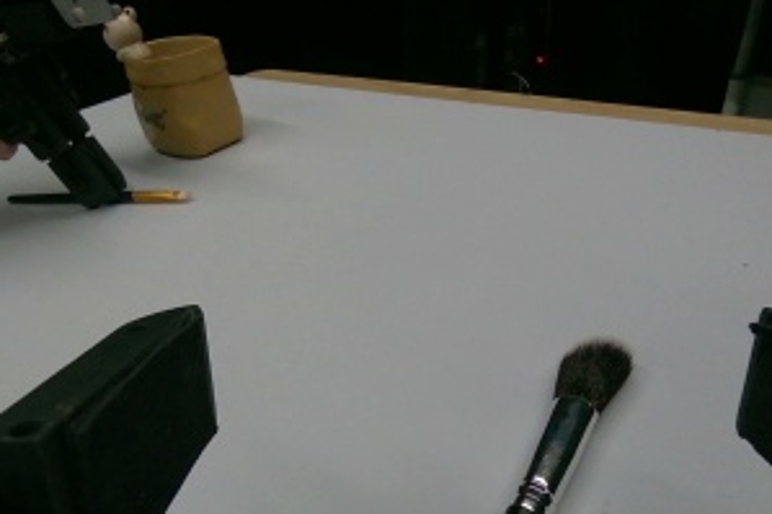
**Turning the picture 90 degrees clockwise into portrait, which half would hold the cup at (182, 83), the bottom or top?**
Top

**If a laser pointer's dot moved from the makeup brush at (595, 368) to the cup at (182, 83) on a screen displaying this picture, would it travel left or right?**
Left

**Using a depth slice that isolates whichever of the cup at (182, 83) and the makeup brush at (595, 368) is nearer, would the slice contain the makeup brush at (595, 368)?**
Yes

